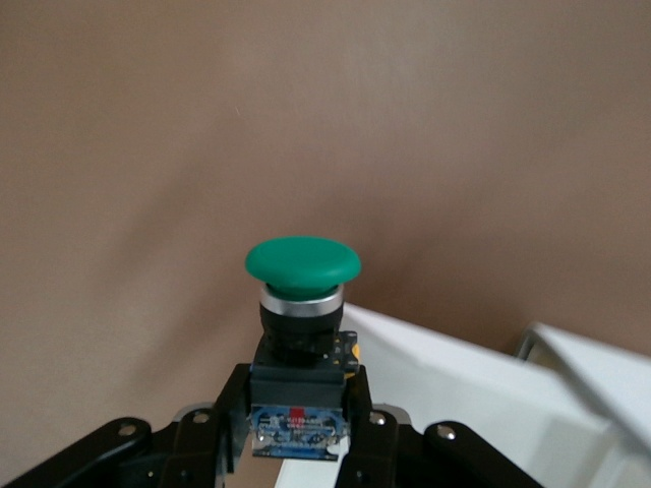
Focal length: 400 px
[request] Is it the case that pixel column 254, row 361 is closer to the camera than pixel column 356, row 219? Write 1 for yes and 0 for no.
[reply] 1
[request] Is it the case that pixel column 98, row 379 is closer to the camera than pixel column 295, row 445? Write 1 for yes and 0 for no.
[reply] 0
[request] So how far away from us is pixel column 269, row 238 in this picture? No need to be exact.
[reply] 38 centimeters
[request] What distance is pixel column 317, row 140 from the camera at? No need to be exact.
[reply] 35 centimeters
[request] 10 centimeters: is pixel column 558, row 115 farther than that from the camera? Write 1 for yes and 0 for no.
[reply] 1
